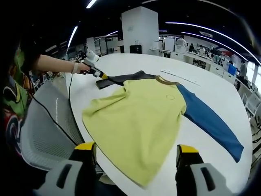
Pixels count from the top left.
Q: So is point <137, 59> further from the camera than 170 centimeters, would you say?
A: no
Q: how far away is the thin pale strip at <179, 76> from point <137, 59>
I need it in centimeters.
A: 62.9 centimeters
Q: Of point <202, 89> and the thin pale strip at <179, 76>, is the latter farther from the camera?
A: yes
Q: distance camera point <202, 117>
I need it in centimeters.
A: 22.1 centimeters
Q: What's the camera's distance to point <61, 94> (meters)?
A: 0.331 meters
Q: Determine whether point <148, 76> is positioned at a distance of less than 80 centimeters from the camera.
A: yes
